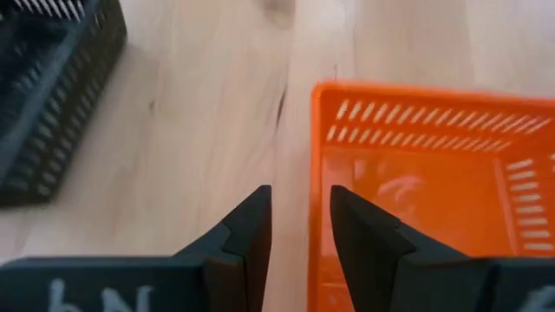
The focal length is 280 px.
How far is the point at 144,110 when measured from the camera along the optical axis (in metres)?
0.19

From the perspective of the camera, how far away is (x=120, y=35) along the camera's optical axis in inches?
7.47

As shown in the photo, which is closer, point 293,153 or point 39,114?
point 39,114

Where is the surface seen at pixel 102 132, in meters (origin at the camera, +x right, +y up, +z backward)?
(-0.112, 0.015, -0.180)

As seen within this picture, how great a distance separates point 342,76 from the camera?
20.1 cm

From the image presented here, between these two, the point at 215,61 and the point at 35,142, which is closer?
the point at 35,142

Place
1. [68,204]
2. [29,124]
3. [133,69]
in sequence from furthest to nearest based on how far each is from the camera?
[133,69]
[68,204]
[29,124]

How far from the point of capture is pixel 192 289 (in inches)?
1.35

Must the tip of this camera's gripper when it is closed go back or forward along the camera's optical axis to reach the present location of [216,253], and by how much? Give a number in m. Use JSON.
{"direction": "back", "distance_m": 0.049}

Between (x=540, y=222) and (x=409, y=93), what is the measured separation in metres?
0.12

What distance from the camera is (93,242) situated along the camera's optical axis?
160 mm

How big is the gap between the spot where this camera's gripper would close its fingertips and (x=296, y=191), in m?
0.07

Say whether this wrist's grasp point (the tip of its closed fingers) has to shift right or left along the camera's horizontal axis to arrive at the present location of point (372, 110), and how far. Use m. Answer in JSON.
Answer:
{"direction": "right", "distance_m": 0.041}

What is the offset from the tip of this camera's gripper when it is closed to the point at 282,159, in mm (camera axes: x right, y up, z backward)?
(-7, 16, -71)

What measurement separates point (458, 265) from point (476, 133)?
154 mm

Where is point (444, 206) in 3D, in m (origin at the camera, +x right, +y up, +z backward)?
(0.107, -0.032, -0.177)

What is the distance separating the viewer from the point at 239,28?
0.687 feet

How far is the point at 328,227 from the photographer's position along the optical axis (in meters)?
0.17

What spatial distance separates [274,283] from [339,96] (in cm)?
10.8

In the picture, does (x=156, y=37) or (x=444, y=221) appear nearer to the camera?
(x=444, y=221)

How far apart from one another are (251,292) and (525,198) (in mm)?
196

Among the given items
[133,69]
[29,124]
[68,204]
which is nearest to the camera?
[29,124]

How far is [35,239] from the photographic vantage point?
0.519 feet

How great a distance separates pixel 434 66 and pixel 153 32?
20.9cm

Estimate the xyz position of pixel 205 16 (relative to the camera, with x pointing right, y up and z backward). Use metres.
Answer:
(-0.054, 0.105, -0.211)

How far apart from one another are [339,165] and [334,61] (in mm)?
79

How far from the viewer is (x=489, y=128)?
16.1 centimetres
